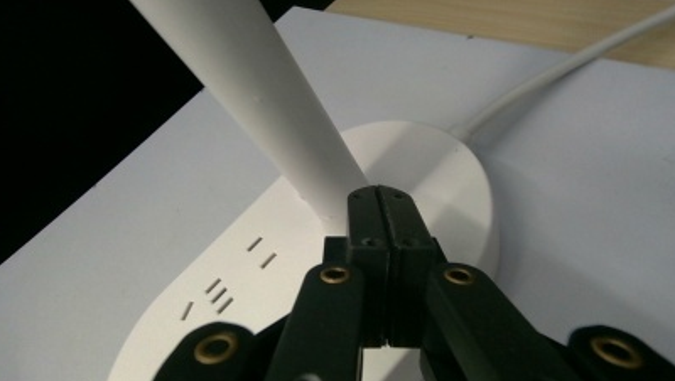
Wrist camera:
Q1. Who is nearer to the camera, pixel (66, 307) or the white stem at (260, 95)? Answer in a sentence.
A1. Between pixel (66, 307) and the white stem at (260, 95), the one closer to the camera is the white stem at (260, 95).

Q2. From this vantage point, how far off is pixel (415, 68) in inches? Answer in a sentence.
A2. The image puts pixel (415, 68) at a depth of 9.1 inches.

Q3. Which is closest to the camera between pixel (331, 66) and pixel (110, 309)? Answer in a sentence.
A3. From the camera's viewpoint, the closer of pixel (331, 66) and pixel (110, 309) is pixel (110, 309).

